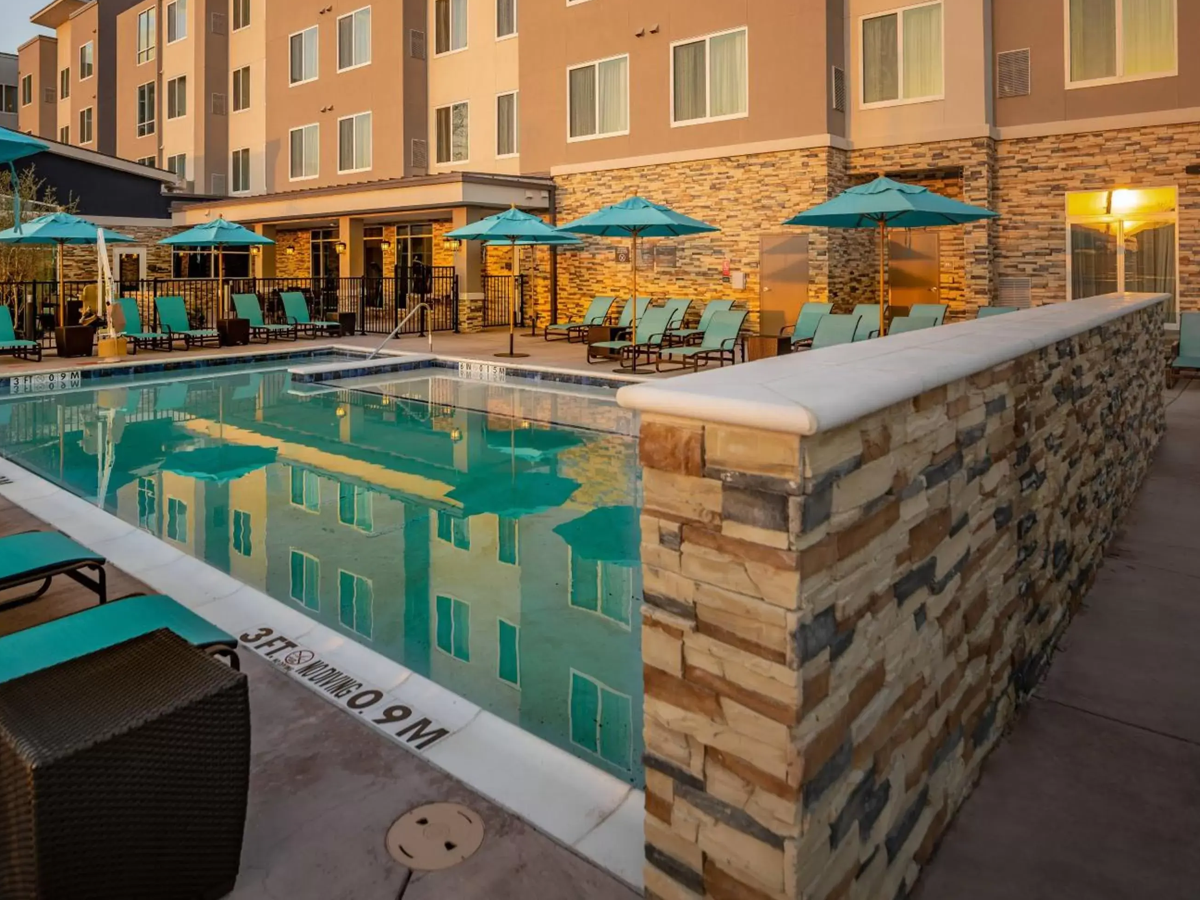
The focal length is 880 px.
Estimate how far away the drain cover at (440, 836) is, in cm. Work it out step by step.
Edge pixels: (385, 837), (483, 837)
Actual span ~ 28.6 cm
Span in pixels = 483 - 385 = 98 px
Distance = focal length * actual span / span in pixels = 880 * 28.6 / 98 = 256.8 cm
